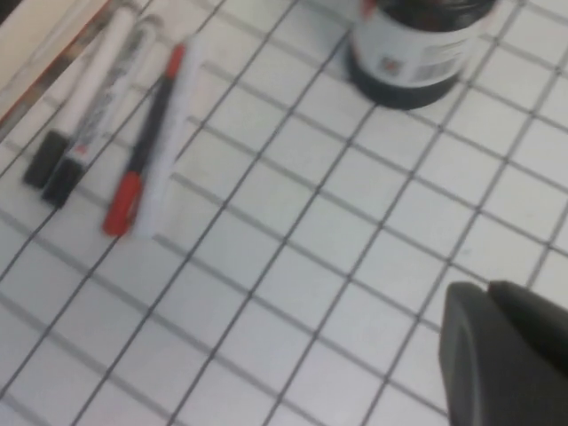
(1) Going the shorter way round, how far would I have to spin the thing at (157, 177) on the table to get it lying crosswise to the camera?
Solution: 80°.
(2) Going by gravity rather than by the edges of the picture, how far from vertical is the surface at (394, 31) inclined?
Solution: 2°.
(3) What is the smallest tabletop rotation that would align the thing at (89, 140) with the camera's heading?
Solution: 24°.
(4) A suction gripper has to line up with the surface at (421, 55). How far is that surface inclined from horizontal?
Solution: 90°.
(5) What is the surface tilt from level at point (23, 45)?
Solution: 84°.
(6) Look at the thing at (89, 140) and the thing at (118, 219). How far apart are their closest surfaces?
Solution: 0.5 inches.
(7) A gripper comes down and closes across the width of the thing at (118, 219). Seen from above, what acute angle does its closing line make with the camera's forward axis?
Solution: 78°.
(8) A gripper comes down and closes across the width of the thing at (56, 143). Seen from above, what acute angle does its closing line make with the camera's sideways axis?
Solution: 25°.
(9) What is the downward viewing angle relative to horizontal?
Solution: 69°.
